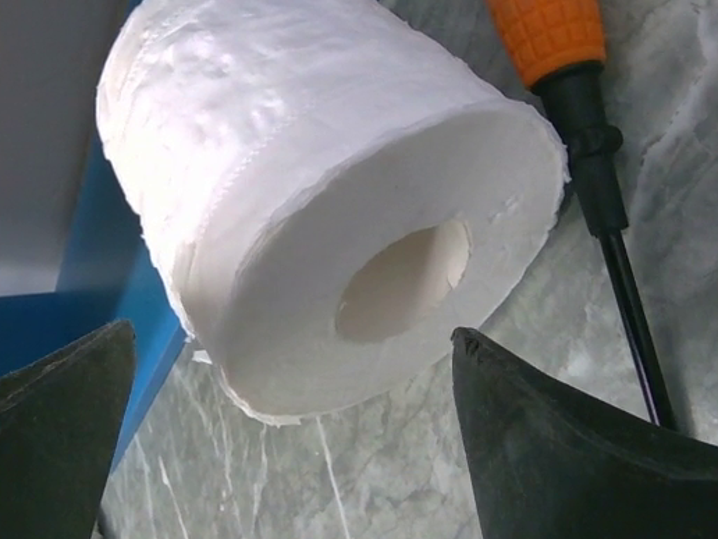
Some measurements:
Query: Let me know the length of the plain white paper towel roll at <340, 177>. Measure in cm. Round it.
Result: 14 cm.
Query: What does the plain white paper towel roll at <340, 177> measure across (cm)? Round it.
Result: 9 cm.
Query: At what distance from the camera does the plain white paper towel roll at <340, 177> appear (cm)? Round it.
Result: 12 cm.
